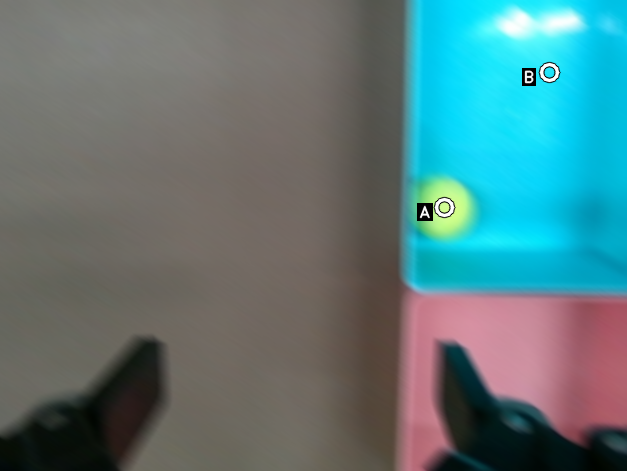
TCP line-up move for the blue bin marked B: right: 9.6 in / up: 5.4 in
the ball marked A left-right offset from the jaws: right: 4.8 in
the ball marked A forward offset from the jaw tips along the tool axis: 12.0 in
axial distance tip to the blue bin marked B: 13.7 in
